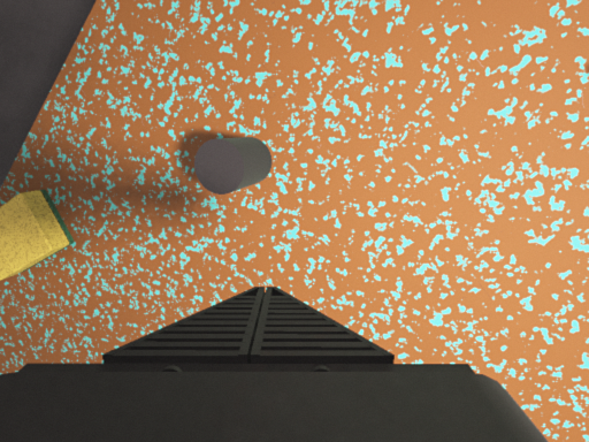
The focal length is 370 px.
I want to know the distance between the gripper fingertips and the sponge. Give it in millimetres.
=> Approx. 379 millimetres
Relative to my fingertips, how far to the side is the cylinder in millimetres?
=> Left by 35 millimetres
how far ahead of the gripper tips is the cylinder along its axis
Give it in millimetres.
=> Approx. 147 millimetres
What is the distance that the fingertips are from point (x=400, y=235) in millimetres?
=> Approx. 197 millimetres
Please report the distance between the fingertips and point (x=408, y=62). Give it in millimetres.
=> Approx. 226 millimetres
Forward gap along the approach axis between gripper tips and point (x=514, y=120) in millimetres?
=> Approx. 143 millimetres
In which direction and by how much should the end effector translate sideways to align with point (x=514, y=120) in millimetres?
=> Right by 175 millimetres
